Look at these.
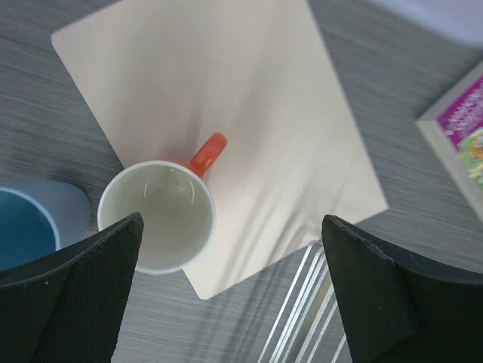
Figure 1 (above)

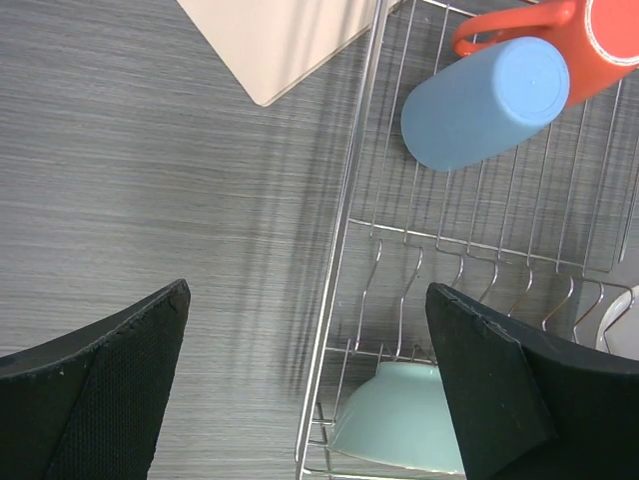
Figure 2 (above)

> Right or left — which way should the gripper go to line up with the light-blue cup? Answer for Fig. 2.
right
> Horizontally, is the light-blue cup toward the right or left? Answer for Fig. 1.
left
